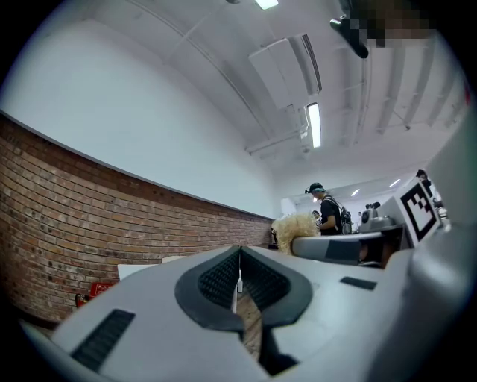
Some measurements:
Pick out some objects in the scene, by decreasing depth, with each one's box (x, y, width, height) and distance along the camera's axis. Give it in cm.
- fluorescent ceiling light: [308, 104, 13, 44]; 146.9 cm
- fluffy beige plush toy: [272, 213, 46, 41]; 12.2 cm

